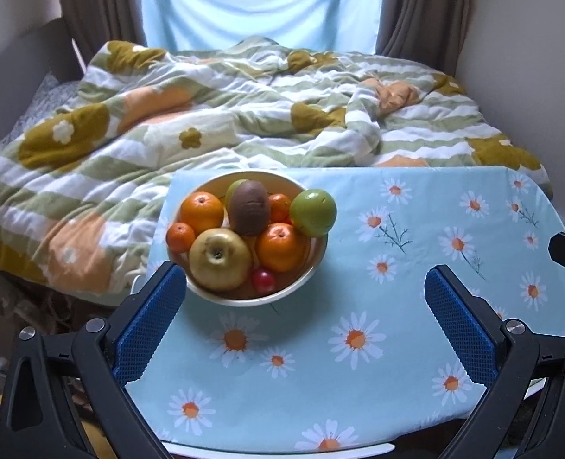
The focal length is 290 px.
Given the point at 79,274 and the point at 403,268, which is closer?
the point at 403,268

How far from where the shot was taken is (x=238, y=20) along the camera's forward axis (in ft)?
3.91

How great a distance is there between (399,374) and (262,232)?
226 millimetres

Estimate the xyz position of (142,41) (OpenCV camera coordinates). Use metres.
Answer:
(-0.760, -0.923, 1.115)

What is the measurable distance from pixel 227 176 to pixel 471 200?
0.40 m

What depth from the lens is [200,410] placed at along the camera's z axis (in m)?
0.25

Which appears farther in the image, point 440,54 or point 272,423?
point 440,54

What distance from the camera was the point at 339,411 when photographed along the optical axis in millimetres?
252

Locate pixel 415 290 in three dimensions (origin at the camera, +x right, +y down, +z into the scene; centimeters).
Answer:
(16.3, 8.1, 32.8)

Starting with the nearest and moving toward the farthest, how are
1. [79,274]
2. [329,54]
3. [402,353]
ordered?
[402,353] < [79,274] < [329,54]

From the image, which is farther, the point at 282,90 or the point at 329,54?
the point at 329,54

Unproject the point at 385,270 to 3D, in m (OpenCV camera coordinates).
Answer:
(0.129, 0.055, 0.347)

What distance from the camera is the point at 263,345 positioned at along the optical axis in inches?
11.77

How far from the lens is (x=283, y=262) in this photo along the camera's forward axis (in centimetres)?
31.4

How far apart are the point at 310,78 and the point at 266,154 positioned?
503 mm

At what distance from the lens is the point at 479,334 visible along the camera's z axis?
0.07 meters

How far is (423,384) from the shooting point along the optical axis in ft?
0.85

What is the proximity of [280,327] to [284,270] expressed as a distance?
0.214ft

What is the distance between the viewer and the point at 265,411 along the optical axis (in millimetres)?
255

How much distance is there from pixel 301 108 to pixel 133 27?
3.531 ft

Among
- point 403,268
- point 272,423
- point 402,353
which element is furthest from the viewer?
point 403,268

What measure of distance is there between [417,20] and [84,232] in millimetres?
1629

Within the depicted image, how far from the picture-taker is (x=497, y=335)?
0.06 metres
